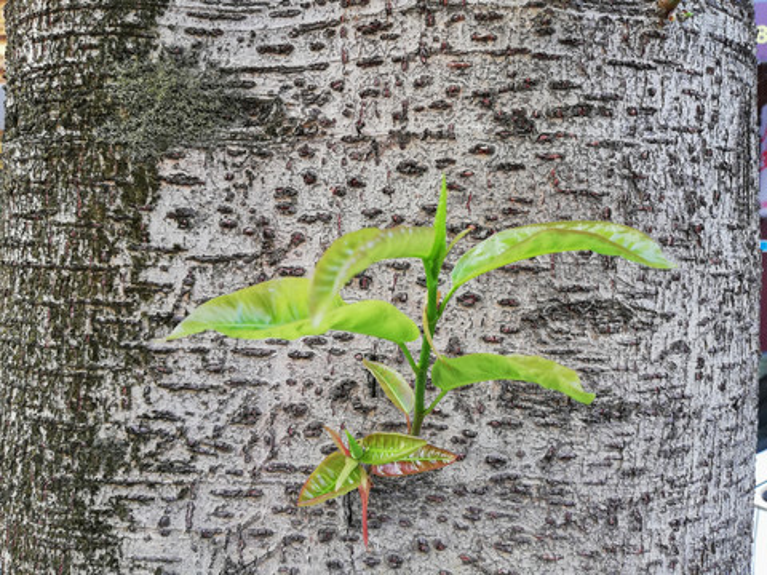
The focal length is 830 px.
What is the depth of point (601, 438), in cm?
39.8
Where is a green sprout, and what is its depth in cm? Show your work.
Pixel: (393, 326)
Edge pixels: (168, 336), (657, 245)
Apparent span = sqrt((657 - 168)^2 + (336 - 245)^2) = 497 px
Real span ≈ 18.4 cm
Depth = focal length * real span / apparent span = 830 * 18.4 / 497 = 30.7 cm
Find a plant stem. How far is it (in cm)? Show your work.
Pixel: (424, 355)
Edge pixels: (416, 435), (435, 273)
Apparent span = sqrt((435 - 416)^2 + (435 - 273)^2) = 163 px
Real span ≈ 6.8 cm
Depth = focal length * real span / apparent span = 830 * 6.8 / 163 = 34.6 cm
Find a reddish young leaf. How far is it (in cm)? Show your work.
Pixel: (416, 462)
Edge pixels: (373, 473), (457, 456)
Apparent span = sqrt((457 - 373)^2 + (473 - 456)^2) = 86 px
Real span ≈ 3.7 cm
Depth = focal length * real span / apparent span = 830 * 3.7 / 86 = 35.7 cm
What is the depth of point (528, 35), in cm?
39.7
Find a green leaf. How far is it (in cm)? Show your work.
Pixel: (293, 313)
Edge pixels: (190, 313), (414, 323)
Apparent span = sqrt((414 - 190)^2 + (323 - 313)^2) = 224 px
Real span ≈ 8.2 cm
Depth = focal length * real span / apparent span = 830 * 8.2 / 224 = 30.4 cm
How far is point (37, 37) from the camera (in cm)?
42.8
